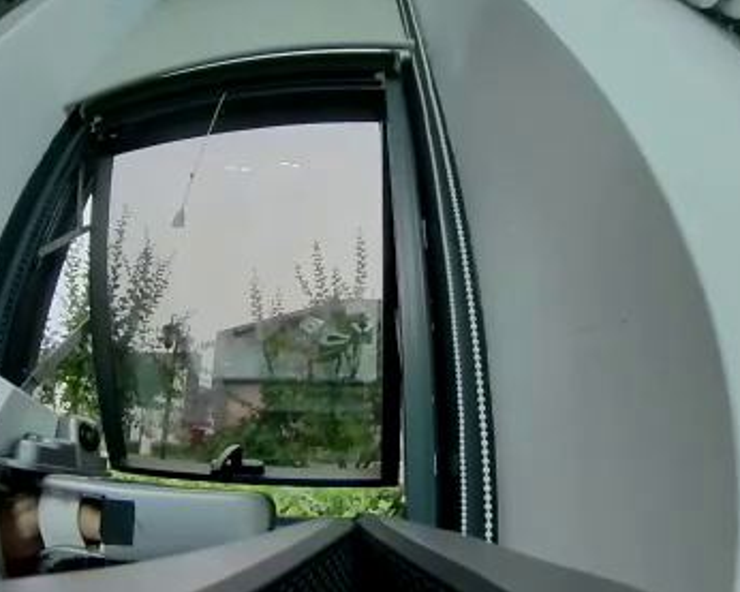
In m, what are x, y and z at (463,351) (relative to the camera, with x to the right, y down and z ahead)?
(0.092, 0.053, 0.308)

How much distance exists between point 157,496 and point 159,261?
0.66m

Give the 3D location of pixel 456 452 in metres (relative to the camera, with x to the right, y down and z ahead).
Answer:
(0.085, 0.147, 0.280)

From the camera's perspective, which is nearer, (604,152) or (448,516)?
(604,152)

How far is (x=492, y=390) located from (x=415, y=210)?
0.25 metres

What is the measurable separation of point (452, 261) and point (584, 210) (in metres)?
0.19

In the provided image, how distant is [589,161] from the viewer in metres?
0.16

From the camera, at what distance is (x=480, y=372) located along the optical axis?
29.8cm

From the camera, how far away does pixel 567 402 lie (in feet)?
0.57

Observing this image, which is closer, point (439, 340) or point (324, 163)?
point (439, 340)

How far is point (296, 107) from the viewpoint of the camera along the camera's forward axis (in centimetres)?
62.5

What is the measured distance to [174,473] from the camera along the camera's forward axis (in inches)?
22.88

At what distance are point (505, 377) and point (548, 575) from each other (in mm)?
229

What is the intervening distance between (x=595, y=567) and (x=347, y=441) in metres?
0.55

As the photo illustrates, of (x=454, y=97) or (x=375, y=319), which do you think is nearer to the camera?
(x=454, y=97)

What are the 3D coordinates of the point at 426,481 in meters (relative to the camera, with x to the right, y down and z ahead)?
(0.059, 0.184, 0.285)

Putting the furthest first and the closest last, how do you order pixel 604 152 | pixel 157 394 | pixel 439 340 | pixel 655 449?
pixel 157 394
pixel 439 340
pixel 604 152
pixel 655 449

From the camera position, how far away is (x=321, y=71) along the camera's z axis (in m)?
0.56

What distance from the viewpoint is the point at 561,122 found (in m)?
0.18

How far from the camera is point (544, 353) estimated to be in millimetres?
206

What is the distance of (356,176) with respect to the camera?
647mm

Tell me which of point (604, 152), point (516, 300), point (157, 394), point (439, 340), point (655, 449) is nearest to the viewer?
point (655, 449)

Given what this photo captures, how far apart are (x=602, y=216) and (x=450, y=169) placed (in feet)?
0.95
